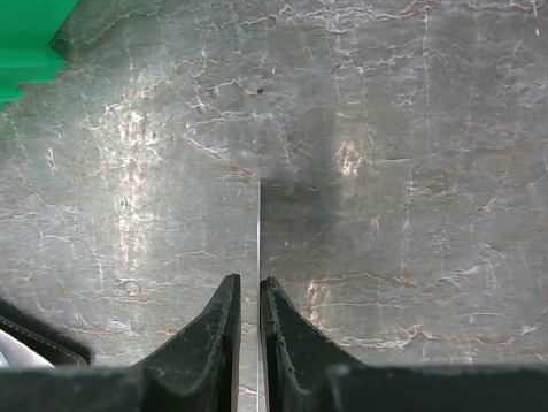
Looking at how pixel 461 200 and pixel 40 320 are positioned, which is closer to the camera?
pixel 461 200

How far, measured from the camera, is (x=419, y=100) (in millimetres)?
169

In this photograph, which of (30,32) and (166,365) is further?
(30,32)

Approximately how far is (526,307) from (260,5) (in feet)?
0.528

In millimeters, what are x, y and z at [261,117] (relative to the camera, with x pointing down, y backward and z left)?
(-33, -172, 5)

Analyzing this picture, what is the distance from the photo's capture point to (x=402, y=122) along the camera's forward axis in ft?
0.562

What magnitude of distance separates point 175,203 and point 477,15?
0.424 ft

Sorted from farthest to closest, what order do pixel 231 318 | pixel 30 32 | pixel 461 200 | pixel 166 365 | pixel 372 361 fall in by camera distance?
1. pixel 372 361
2. pixel 461 200
3. pixel 30 32
4. pixel 231 318
5. pixel 166 365

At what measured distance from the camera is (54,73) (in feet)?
0.547

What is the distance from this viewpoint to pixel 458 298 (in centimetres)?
19.0

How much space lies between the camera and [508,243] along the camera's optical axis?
18.2cm

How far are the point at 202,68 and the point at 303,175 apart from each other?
0.055 meters

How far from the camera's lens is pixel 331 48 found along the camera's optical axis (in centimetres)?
16.5

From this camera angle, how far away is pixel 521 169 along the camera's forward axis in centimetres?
17.4

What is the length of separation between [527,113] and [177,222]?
5.48 inches

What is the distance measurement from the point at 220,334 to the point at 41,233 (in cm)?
13.1

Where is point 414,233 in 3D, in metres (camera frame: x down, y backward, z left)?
(0.011, -0.183, -0.056)

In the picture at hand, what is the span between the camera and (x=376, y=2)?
16.1 centimetres

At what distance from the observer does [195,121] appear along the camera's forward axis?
174 millimetres

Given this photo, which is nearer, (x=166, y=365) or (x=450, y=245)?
(x=166, y=365)

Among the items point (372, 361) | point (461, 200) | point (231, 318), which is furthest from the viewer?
point (372, 361)

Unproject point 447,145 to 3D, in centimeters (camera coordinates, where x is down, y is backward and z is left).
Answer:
(-2.2, -17.3, -6.5)

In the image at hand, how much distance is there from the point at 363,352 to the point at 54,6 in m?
0.179
